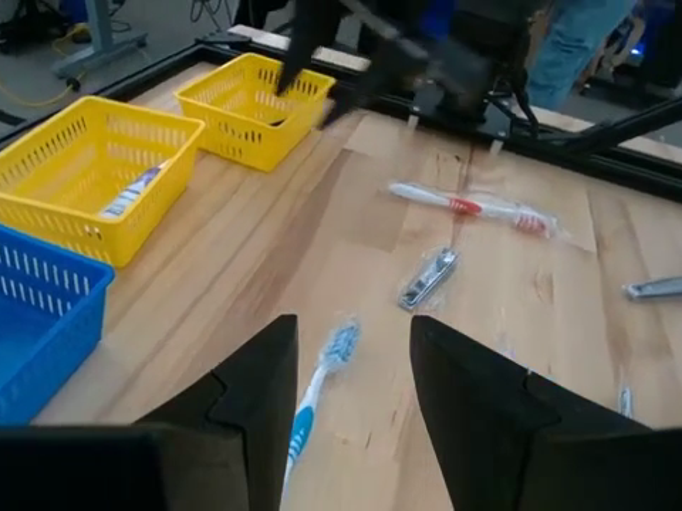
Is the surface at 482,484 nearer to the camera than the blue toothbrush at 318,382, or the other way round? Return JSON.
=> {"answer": "surface at 482,484"}
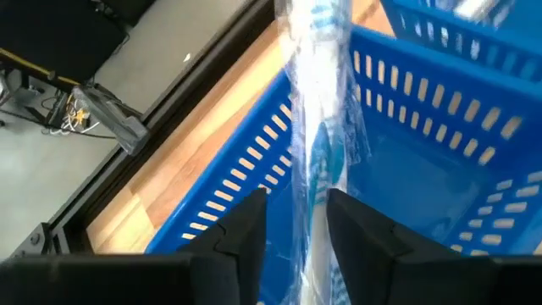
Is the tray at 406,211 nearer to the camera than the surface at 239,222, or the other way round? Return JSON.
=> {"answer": "surface at 239,222"}
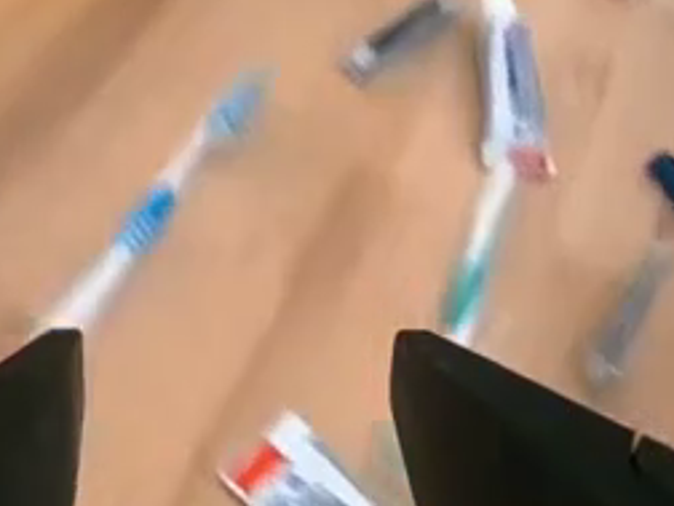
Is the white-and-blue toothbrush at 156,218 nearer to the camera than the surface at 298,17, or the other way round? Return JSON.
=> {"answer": "white-and-blue toothbrush at 156,218"}
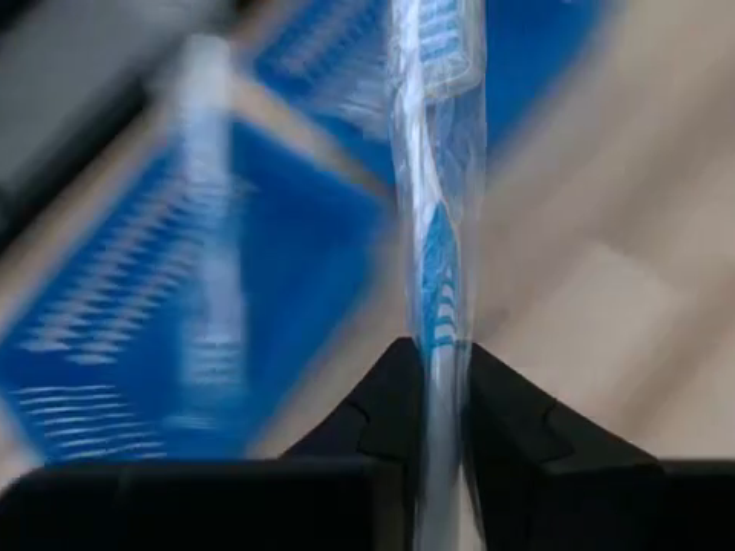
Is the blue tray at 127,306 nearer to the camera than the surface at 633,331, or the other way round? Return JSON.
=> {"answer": "surface at 633,331"}
